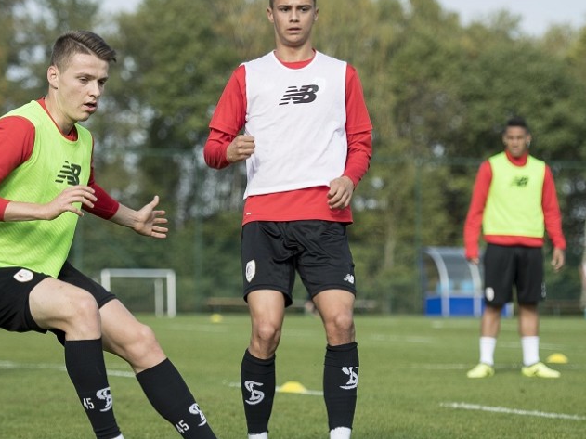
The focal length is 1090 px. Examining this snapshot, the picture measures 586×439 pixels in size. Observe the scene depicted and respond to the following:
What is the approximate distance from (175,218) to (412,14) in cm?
2042

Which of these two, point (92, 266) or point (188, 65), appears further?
point (188, 65)

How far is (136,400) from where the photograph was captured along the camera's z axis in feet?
26.5

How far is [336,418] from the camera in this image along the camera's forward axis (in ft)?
16.0

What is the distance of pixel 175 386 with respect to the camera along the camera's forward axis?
4.58 m

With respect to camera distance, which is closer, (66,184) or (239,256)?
(66,184)

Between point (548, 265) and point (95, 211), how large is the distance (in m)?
25.0

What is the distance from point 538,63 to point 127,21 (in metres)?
17.6

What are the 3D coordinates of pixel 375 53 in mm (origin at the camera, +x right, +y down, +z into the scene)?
(3271, -6577, 43348)

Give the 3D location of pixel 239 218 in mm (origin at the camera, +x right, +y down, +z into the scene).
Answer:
(-1451, -25, 29498)

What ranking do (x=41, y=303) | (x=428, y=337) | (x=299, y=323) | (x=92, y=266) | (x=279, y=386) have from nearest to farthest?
1. (x=41, y=303)
2. (x=279, y=386)
3. (x=428, y=337)
4. (x=299, y=323)
5. (x=92, y=266)

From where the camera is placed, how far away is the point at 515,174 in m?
10.5

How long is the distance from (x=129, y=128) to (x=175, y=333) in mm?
28242

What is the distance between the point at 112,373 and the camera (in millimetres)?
10361

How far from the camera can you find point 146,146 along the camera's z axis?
44077mm

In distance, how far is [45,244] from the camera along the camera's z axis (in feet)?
15.2

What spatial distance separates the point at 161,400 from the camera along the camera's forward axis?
457 centimetres

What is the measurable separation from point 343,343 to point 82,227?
2295 centimetres

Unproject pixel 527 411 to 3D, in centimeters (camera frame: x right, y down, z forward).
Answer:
(158, 129, 733)

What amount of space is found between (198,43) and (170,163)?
511 inches

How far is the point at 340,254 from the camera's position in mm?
5005

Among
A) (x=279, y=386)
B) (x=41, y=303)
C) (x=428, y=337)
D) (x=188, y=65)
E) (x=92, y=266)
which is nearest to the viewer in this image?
(x=41, y=303)

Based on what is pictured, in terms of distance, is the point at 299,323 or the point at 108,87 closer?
the point at 299,323
